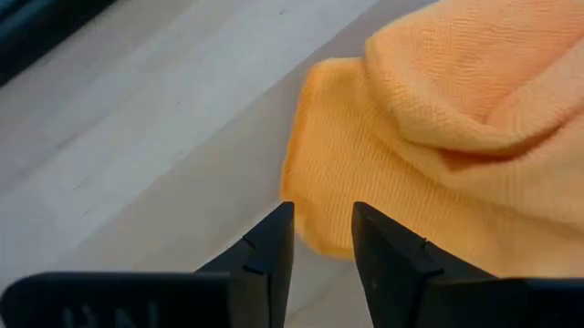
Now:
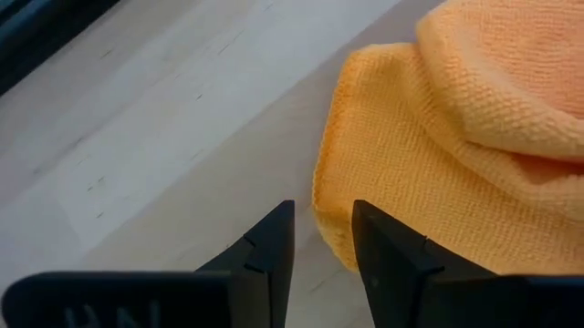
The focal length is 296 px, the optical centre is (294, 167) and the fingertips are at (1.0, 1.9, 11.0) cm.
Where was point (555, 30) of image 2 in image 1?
[470, 50]
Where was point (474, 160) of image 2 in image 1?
[410, 155]
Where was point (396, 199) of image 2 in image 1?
[352, 189]
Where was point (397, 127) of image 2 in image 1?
[351, 128]
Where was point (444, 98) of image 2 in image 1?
[385, 105]
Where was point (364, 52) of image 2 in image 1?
[324, 64]
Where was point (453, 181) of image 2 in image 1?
[395, 173]
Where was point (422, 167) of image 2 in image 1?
[372, 161]
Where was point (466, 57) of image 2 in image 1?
[400, 72]
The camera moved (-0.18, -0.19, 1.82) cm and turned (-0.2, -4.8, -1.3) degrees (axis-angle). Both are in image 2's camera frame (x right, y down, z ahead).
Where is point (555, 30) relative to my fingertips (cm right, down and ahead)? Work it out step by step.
Same point in image 1: (470, 50)
Lens distortion: small
Without the rotation = (470, 50) rotated by (0.2, 4.8, 1.3) degrees = (509, 47)
Disparity in x = 509 − 555 = -46 px
Pixels from centre = 509 − 294 = 215 px
Depth = (focal length × move right − pixels from centre × move ahead) / disparity = (296 × (-0.18) − 215 × 1.82) / (-46) = (-53.28 − 391.3) / (-46) = -444.58 / (-46) = 9.7 cm
Right of the camera = (x − centre x) × depth / focal length = (555 − 294) × 9.7 / 296 = 8.6 cm
Down from the camera = (y − centre y) × depth / focal length = (30 − 167) × 9.7 / 296 = -4.5 cm
From the fingertips = (right, down, depth) − fingertips = (8.6, -4.5, 9.7) − (1.0, 1.9, 11.0) = (7.6, -6.4, -1.3) cm
Between the fingers? no
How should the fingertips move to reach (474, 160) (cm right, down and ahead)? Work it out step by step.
Same point in image 1: (410, 155)
Lens distortion: small
Without the rotation = (410, 155) rotated by (0.2, 4.8, 1.3) degrees = (440, 157)
Disparity in x = 440 − 474 = -34 px
Pixels from centre = 440 − 294 = 146 px
Depth = (focal length × move right − pixels from centre × move ahead) / disparity = (296 × (-0.18) − 146 × 1.82) / (-34) = (-53.28 − 265.72) / (-34) = -319 / (-34) = 9.4 cm
Right of the camera = (x − centre x) × depth / focal length = (474 − 294) × 9.4 / 296 = 5.7 cm
Down from the camera = (y − centre y) × depth / focal length = (160 − 167) × 9.4 / 296 = -0.2 cm
From the fingertips = (right, down, depth) − fingertips = (5.7, -0.2, 9.4) − (1.0, 1.9, 11.0) = (4.7, -2.1, -1.6) cm
Between the fingers? no
